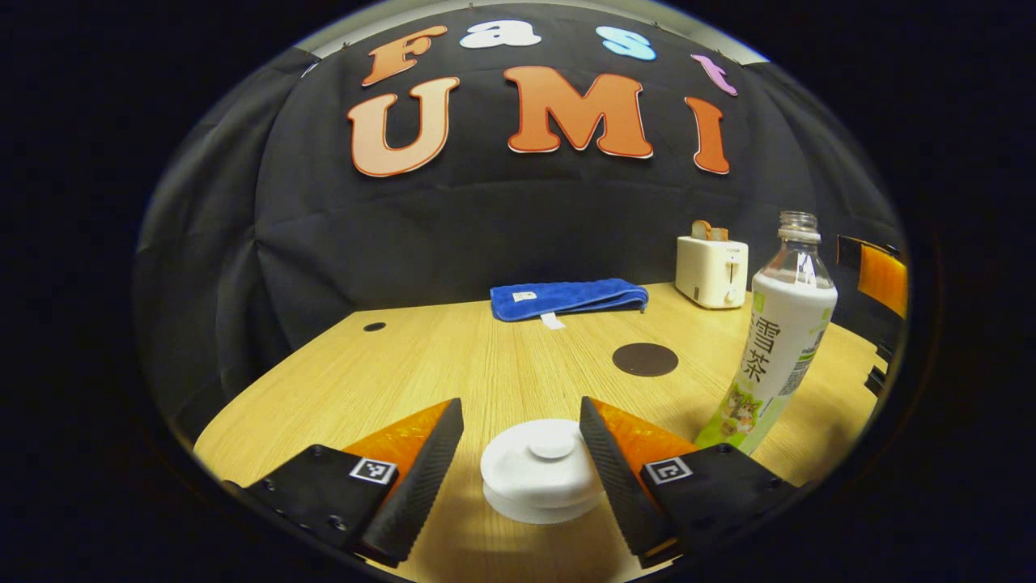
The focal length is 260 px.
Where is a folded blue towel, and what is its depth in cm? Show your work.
Pixel: (566, 297)
Edges: (491, 309), (647, 299)
Size in pixels = sqrt((647 - 491)^2 + (309 - 299)^2) = 156 px
True size ≈ 32.5 cm
Depth = focal length * true size / size in pixels = 260 * 32.5 / 156 = 54.2 cm
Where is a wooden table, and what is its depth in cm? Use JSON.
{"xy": [404, 364], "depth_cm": 36.7}
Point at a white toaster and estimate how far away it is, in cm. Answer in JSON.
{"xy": [711, 270], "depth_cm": 39.9}
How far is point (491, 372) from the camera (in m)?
0.344
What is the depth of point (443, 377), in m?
0.332
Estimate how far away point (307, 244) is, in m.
0.505
